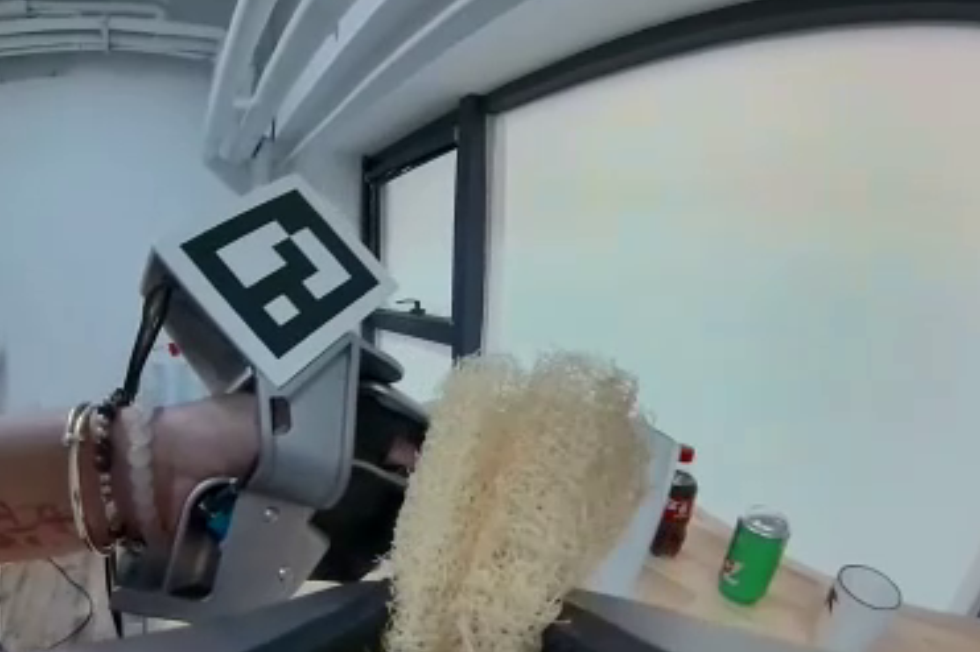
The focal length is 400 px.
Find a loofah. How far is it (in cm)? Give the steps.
Position in the image: (534, 463)
Edge pixels: (397, 527), (575, 586)
Apparent size = √((575 - 397)² + (586 - 527)²) = 188 px
True size ≈ 4.4 cm
Distance from the camera = focal length × true size / apparent size = 400 × 4.4 / 188 = 9.4 cm
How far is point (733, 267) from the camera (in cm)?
76.3
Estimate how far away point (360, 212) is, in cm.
208.4
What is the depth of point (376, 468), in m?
0.155
